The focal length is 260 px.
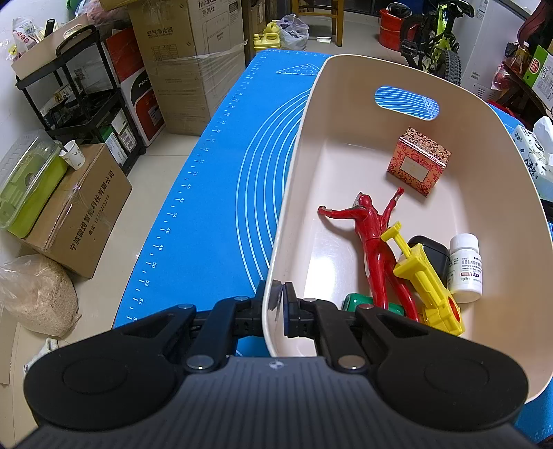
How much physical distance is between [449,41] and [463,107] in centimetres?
81.0

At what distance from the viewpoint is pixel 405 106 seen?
0.37 metres

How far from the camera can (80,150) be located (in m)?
0.66

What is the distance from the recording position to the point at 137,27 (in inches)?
22.35

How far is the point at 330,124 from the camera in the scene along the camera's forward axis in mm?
285

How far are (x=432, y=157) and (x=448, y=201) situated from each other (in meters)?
0.07

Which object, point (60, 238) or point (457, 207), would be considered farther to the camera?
point (60, 238)

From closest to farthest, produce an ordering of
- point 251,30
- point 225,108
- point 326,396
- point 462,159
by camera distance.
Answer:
point 326,396 < point 462,159 < point 225,108 < point 251,30

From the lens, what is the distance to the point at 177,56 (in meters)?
0.68

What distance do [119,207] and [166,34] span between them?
24.37 inches

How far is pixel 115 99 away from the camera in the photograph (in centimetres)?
70.3

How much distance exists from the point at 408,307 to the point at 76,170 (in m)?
0.89

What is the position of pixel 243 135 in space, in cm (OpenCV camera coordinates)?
(-4.8, -11.7, 32.3)

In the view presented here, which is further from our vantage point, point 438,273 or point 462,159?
point 462,159

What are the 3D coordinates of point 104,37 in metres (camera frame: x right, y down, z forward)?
(-0.577, -0.619, 0.528)

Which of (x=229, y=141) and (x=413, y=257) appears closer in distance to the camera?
(x=413, y=257)

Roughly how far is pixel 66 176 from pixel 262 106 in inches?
27.67

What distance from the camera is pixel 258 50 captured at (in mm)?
1128

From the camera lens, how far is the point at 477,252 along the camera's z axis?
0.20 metres

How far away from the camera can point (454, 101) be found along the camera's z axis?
0.22 metres

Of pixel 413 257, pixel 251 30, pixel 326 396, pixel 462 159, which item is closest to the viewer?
pixel 326 396

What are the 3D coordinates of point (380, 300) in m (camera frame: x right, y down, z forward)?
(0.078, 0.059, 0.185)

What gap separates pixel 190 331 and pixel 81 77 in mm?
1098
